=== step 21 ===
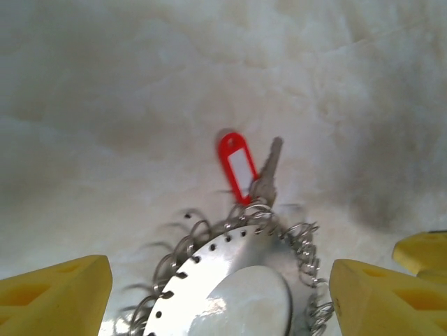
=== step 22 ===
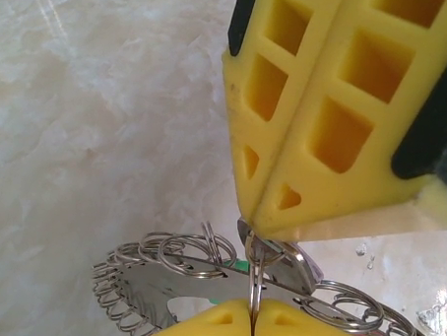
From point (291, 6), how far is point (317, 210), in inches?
It comes to 1.4 in.
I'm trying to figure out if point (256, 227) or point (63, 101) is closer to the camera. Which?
Point (256, 227) is nearer the lens.
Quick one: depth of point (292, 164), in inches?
That's 2.6 in.
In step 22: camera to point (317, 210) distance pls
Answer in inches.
About 2.5 in.
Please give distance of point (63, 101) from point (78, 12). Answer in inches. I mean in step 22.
It comes to 5.6 in.
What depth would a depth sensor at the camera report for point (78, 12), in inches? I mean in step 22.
Depth: 17.3 in.
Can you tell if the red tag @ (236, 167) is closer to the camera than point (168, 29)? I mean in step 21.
no
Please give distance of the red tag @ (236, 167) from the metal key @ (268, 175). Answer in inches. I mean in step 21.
It comes to 1.1 in.
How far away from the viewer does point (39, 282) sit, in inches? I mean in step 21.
The camera is 2.8 in from point (39, 282).
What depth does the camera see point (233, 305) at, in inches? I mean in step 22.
It's roughly 3.4 in from the lens.
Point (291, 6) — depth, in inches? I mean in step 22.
Depth: 2.7 in.
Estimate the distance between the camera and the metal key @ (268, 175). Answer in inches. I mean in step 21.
About 7.5 in from the camera.
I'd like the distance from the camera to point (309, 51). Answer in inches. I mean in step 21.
Looks like 8.2 in.
